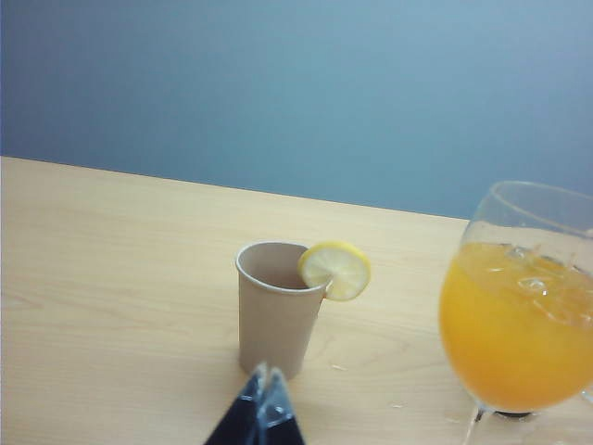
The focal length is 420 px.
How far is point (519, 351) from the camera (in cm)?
17.0
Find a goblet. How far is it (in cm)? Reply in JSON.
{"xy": [519, 316], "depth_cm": 16.6}
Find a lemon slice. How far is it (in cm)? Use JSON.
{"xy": [335, 269], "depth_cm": 30.7}
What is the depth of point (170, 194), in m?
0.67
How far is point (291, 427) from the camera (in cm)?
7.8
